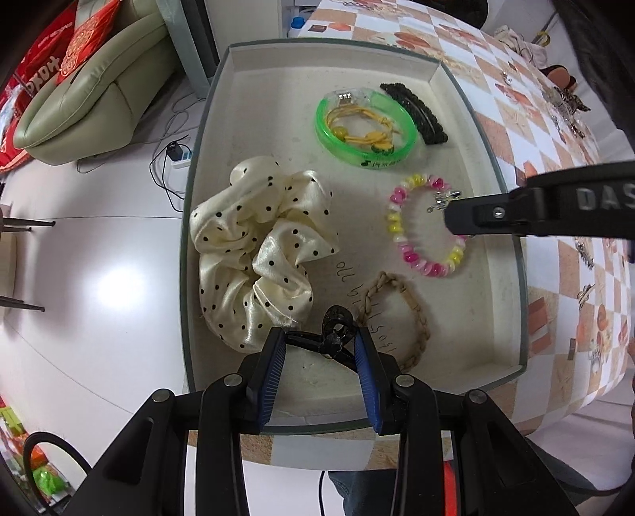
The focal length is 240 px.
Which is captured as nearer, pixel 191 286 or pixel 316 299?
pixel 191 286

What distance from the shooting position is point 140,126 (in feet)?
2.425

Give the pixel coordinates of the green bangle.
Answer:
(367, 123)

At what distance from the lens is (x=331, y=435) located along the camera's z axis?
0.425ft

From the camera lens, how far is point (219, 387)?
70 millimetres

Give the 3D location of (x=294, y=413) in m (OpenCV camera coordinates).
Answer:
(-0.014, 0.078, 0.118)

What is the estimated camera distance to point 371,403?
73mm

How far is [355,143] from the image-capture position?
0.475 feet

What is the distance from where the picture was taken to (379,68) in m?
0.176

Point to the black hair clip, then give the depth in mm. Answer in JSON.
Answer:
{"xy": [417, 113], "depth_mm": 163}

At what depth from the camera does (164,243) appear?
0.691 m

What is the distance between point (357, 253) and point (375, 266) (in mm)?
13

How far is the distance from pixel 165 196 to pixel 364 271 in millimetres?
848

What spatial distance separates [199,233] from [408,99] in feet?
0.660

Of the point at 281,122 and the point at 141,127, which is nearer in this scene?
the point at 281,122

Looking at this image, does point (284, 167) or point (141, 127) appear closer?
point (284, 167)

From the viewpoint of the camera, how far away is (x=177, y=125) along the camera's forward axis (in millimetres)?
752

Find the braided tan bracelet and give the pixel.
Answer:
(401,314)

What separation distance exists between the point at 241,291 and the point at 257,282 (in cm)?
1.1

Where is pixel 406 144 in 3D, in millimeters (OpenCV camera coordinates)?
(62, -91, 151)

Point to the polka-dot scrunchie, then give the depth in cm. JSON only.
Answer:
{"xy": [258, 254], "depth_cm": 11.2}
